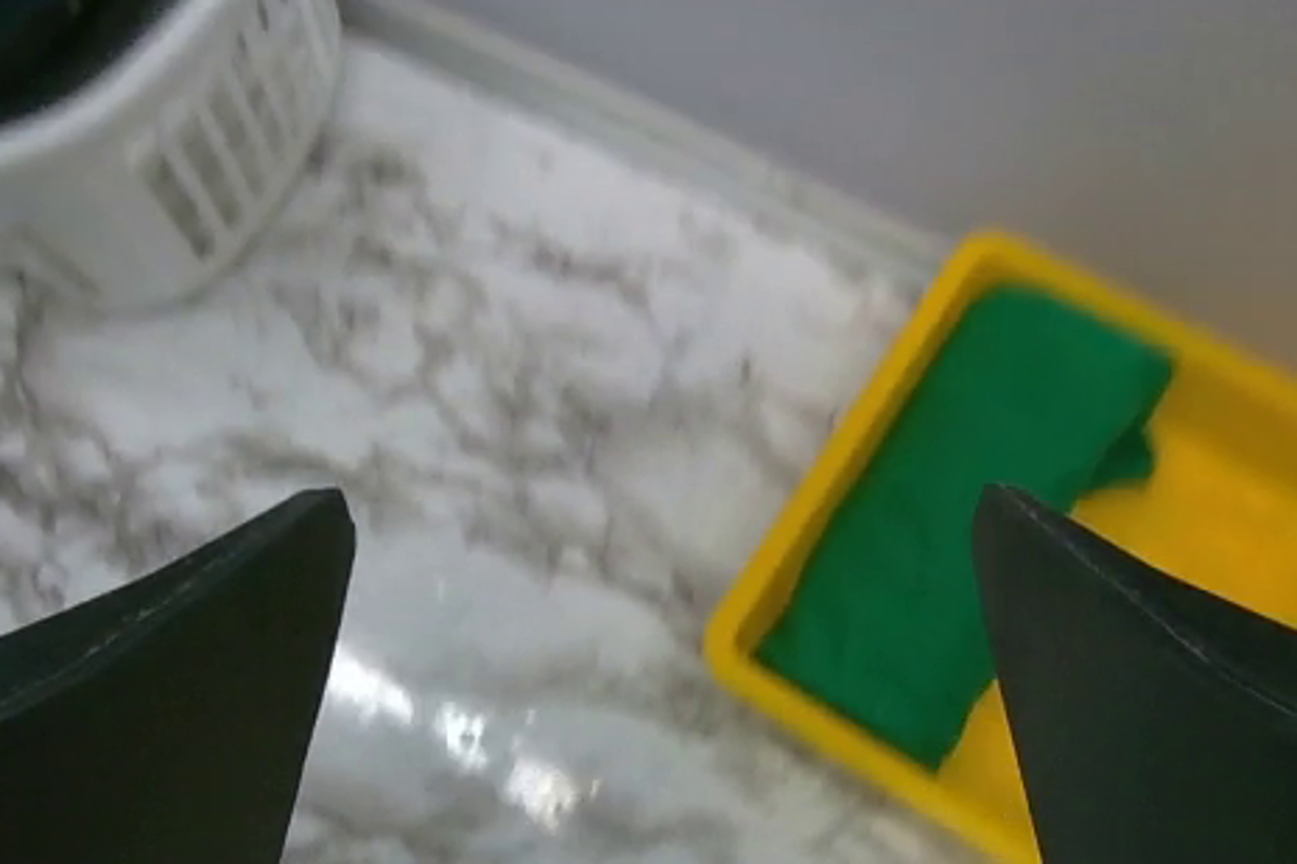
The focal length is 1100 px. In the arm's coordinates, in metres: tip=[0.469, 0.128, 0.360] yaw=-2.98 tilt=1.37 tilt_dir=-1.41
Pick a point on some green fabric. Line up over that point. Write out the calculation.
Green fabric: at (1038, 395)
Where the gripper would land: (693, 818)
Error right in the image ≈ 0.153 m
Error up in the image ≈ 0.163 m
Image right, in the arm's axes = (cos(yaw), sin(yaw)) = (cos(-2.98), sin(-2.98)) = (-0.987, -0.161)
Image up, in the arm's axes = (-sin(yaw), cos(yaw)) = (0.161, -0.987)
Move = error right * image right + error up * image up = 0.153 * (-0.987, -0.161) + 0.163 * (0.161, -0.987) = (-0.125, -0.186) m
New position = tip + move = (0.469, 0.128) + (-0.125, -0.186) = (0.344, -0.058) m
Length of the move = sqrt((-0.125)^2 + (-0.186)^2) = 0.224 m
Lined up before moving (within 0.02 m)? 0.224 >= 0.02, so no
